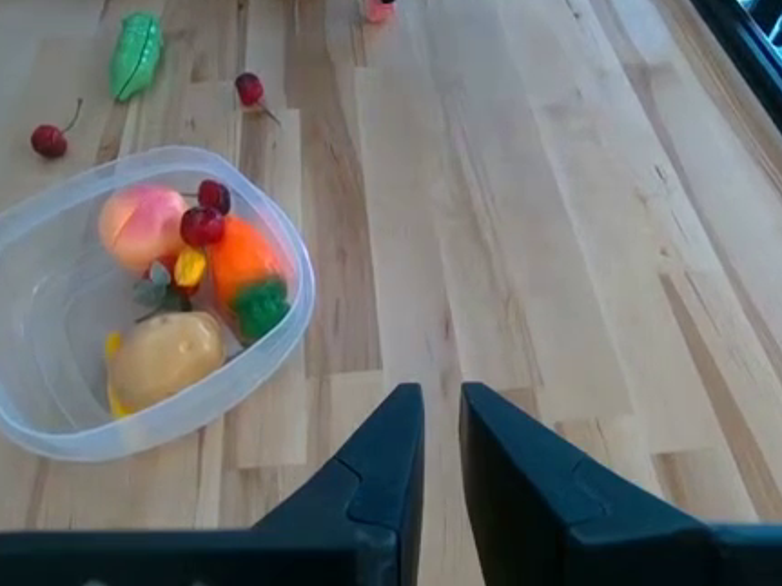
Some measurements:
Measuring in pixels up from the bottom edge of the photo, is the tan ball near (169, 356) at a greater height than the orange carrot?
no
Suppose the gripper picks items starting from the bottom of the frame and working up. Which of the tan ball near (169, 356) or the peach ball near (146, 218) does it pick second?
the peach ball
Moving sideways, through which edge could the orange carrot leave the frame after the shorter trip: right or left?
left
